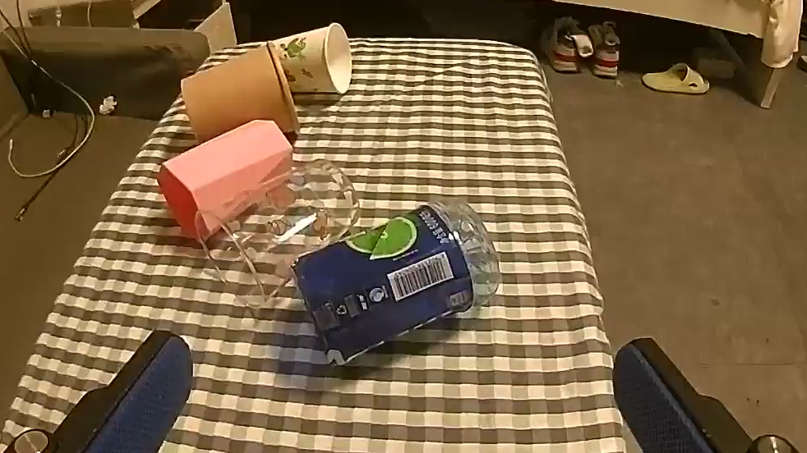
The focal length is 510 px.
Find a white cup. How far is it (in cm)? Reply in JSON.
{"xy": [315, 57], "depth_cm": 46.0}
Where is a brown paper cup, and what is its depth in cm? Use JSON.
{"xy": [242, 90], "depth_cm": 39.8}
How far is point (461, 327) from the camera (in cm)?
31.2
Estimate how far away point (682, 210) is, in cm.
107.6
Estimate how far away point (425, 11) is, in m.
1.656
